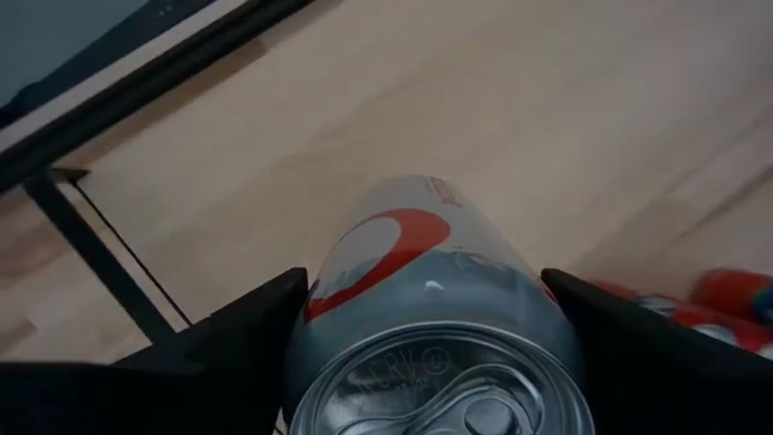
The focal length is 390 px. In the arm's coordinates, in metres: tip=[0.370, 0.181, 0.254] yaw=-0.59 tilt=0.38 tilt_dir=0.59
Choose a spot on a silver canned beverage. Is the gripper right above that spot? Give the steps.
Silver canned beverage: at (433, 351)
Going straight down, the gripper lands at: (425, 289)
Offset right in the picture ≈ -0.008 m, ignoring height (the point only appears right of the landing spot because of the viewpoint)
Offset up in the picture ≈ -0.004 m
Picture right, in the arm's axes = (cos(yaw), sin(yaw)) = (cos(-0.59), sin(-0.59)) = (0.831, -0.556)
Picture up, in the arm's axes = (-sin(yaw), cos(yaw)) = (0.556, 0.831)
Move = offset right · picture right + offset up · picture up = -0.008 · (0.831, -0.556) + (-0.004) · (0.556, 0.831) = (-0.009, 0.001) m
Goal = tip + move = (0.370, 0.181) + (-0.009, 0.001) = (0.361, 0.182) m
Distance to move = √((-0.009)² + 0.001²) = 0.009 m
Lined up (within 0.02 m)? 0.009 < 0.02, so yes
